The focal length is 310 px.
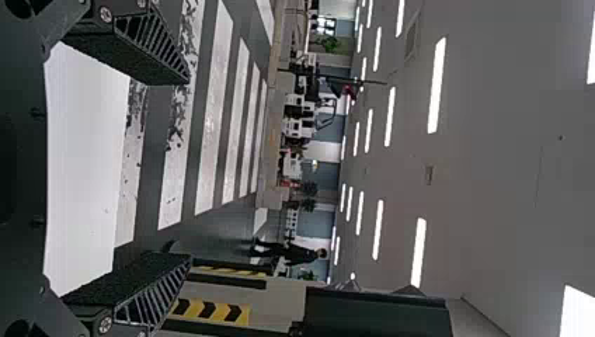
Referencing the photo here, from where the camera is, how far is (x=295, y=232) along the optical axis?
14507 millimetres

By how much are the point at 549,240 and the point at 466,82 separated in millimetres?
1971

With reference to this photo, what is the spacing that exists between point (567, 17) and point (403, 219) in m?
3.430

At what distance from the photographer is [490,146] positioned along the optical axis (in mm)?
2727

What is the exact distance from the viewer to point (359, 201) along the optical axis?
874.2cm

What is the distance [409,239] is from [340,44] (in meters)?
10.310

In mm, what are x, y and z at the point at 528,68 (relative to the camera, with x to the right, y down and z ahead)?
(1748, -767, 2335)

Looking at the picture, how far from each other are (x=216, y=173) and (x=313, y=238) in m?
11.348

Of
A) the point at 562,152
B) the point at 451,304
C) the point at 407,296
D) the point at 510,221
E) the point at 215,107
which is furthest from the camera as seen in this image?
the point at 215,107

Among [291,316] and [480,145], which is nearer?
[291,316]

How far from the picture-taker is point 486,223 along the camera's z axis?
8.727ft

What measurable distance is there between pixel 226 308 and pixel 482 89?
3019 millimetres

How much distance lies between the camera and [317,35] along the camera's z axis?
12755 mm

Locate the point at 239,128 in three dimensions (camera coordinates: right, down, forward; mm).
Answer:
(-917, -564, 4441)

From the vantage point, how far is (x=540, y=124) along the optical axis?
213.1cm

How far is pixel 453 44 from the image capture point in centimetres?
375.1

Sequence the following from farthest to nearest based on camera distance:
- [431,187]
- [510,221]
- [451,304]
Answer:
[431,187], [451,304], [510,221]

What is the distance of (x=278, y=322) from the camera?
2173 mm

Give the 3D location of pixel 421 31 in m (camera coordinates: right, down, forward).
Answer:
(1.983, -2.254, 5.033)

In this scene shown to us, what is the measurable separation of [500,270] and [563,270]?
0.602 metres

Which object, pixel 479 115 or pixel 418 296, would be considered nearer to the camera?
pixel 418 296

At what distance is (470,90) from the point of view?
3195 millimetres

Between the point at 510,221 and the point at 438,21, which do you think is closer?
the point at 510,221
